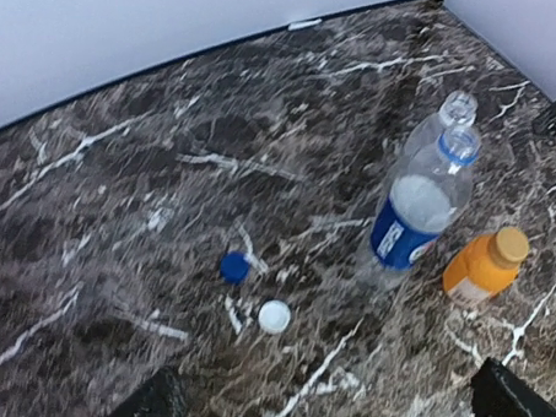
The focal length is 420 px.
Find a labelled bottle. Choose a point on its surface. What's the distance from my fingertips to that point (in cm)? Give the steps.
Where the fingertips would meet: at (331, 387), depth ~ 9.2 cm
Labelled bottle: at (431, 188), depth ~ 31.4 cm
Forward = object depth - fingertip depth = 31.4 - 9.2 = 22.2 cm
Right of the fingertips ~ 8.1 cm
Down from the fingertips ~ -3.6 cm
Total distance = sqrt(forward**2 + right**2 + down**2) = sqrt(22.2**2 + 8.1**2 + (-3.6)**2) = 23.9 cm
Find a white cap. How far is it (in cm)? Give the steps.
Location: (275, 313)
Edges: (258, 317), (290, 317)
Apparent span = 290 - 258 = 32 px
Real span ~ 3.3 cm
Distance = focal length * real span / apparent span = 420 * 3.3 / 32 = 43.3 cm
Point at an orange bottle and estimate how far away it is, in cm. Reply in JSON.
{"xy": [482, 270], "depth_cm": 39.3}
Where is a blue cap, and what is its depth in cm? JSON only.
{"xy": [235, 267], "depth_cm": 43.4}
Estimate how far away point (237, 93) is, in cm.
59.9
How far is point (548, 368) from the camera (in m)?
0.417
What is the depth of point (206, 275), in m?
0.434
